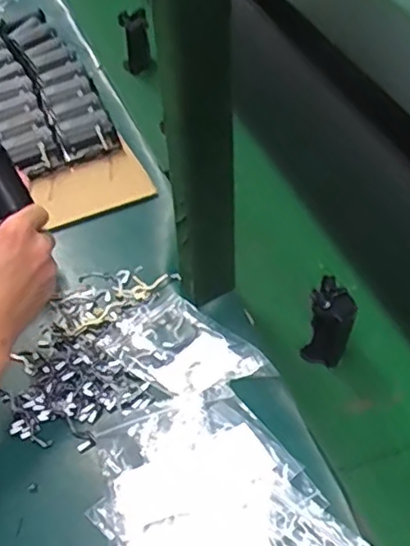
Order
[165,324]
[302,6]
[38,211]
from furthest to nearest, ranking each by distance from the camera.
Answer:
[302,6] → [165,324] → [38,211]

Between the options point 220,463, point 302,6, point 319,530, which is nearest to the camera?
point 319,530

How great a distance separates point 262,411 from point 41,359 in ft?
0.71

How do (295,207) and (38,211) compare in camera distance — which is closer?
(38,211)

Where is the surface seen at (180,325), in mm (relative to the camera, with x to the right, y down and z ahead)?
(-24, 52, 604)

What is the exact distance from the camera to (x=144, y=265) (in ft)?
2.18

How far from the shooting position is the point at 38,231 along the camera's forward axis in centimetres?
52.4

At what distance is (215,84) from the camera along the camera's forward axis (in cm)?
47.5

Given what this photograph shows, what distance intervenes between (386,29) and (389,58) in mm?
61

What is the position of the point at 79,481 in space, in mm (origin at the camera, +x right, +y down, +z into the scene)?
(-103, 170, 486)

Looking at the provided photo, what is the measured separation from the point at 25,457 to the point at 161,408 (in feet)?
0.40

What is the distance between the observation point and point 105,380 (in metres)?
0.56

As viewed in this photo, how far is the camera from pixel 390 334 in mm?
594

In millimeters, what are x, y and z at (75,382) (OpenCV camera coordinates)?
(-118, 100, 559)

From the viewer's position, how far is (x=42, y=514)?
0.47 metres

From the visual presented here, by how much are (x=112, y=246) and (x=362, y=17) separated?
2.270 ft

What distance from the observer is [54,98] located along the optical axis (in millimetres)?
832

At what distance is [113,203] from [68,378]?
0.25 m

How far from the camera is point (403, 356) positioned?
0.58 metres

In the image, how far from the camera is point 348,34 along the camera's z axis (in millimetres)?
1130

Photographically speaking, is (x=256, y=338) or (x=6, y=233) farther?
(x=256, y=338)

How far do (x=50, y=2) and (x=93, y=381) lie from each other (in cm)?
71.0

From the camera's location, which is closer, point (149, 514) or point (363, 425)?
point (149, 514)
